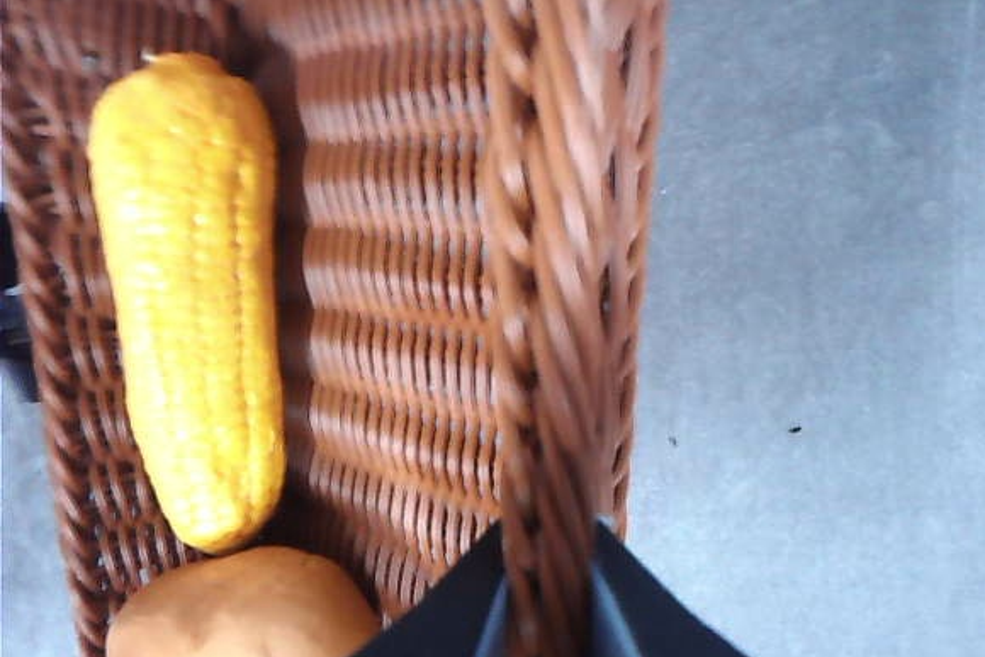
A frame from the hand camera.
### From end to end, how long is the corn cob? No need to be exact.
Approximately 130 millimeters

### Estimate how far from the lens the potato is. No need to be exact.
Approximately 192 millimeters

